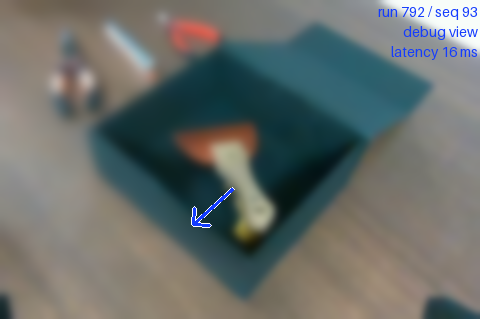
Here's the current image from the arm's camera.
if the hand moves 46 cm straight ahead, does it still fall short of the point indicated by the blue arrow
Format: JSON {"estimate": false}
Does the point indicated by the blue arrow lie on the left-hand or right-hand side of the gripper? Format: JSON {"estimate": "left"}
